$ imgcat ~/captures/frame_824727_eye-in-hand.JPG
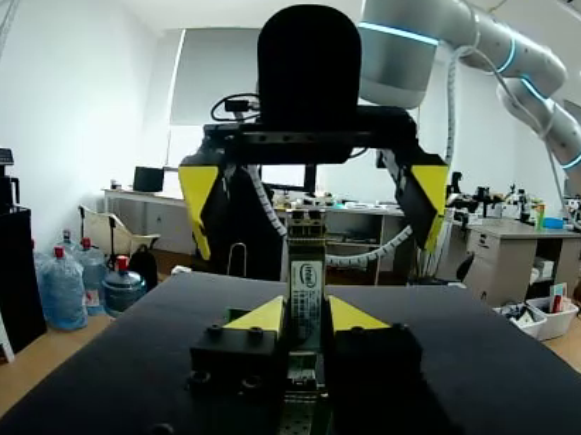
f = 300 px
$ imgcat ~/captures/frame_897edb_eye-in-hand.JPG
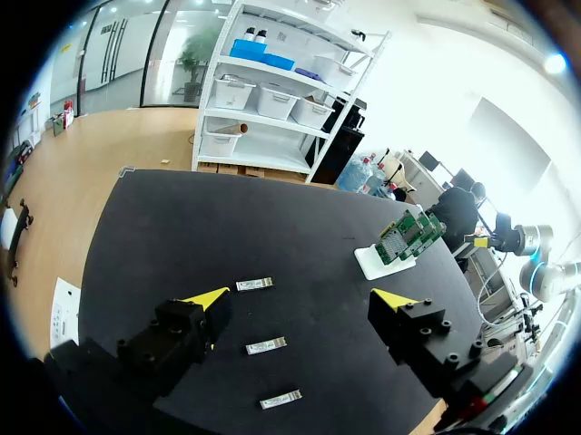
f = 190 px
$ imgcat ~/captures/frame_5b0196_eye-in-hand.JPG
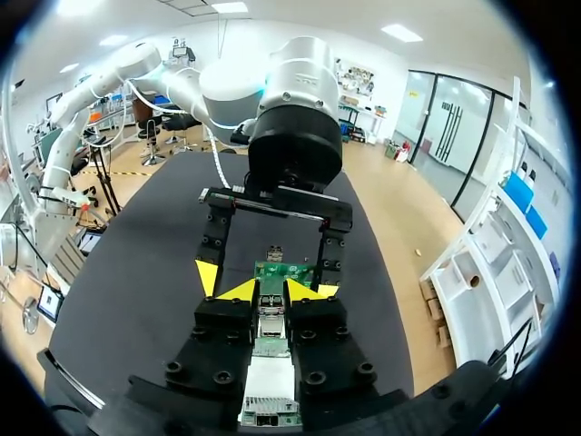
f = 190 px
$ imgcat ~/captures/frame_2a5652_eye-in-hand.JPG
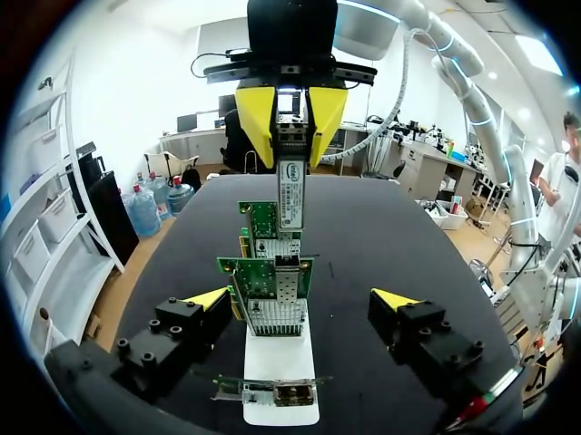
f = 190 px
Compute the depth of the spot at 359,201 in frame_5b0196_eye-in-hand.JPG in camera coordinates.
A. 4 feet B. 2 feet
B.

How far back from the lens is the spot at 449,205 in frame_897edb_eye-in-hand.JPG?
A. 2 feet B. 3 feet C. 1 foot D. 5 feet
D.

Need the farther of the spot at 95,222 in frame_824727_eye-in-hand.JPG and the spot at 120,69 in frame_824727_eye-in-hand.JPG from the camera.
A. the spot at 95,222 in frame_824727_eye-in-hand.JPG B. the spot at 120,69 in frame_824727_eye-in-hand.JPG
B.

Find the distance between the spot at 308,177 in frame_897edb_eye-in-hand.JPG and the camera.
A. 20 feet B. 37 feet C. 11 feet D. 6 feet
D.

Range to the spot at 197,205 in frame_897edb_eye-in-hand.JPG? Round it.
1 foot.

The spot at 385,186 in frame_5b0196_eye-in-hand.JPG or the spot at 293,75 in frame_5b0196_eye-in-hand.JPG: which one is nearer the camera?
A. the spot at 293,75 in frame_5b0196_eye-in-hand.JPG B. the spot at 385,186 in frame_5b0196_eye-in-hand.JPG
A.

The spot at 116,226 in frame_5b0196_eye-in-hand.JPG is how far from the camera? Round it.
1 foot.

